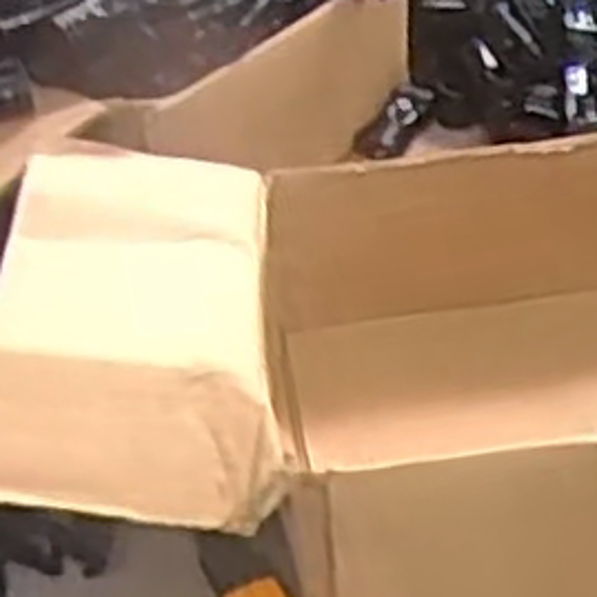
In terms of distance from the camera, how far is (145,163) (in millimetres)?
872

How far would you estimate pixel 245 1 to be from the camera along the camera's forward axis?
40.32 inches

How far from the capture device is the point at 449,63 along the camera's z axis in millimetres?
1192

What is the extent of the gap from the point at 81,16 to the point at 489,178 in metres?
0.306

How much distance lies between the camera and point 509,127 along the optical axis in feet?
3.692

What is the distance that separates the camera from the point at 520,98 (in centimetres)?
112.1

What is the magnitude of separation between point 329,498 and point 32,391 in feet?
0.520

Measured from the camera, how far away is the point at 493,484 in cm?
66.5

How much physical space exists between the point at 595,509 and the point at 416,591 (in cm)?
9.1

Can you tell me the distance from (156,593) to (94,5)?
1.359 ft

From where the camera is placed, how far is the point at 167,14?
0.995 m

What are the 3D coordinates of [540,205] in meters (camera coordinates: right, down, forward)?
(0.158, -0.061, 0.929)

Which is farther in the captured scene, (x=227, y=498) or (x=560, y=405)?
(x=560, y=405)

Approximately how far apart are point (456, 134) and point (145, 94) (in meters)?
0.296

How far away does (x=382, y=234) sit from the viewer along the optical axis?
923mm

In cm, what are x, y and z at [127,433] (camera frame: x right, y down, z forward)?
(-8.2, 6.4, 71.1)

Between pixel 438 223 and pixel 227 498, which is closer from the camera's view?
pixel 227 498

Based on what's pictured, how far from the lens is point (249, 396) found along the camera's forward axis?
72.8 cm

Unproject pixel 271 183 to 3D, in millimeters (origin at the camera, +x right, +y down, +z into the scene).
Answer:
(-16, -71, 880)

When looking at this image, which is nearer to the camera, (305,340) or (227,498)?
(227,498)

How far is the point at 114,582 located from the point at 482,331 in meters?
0.310
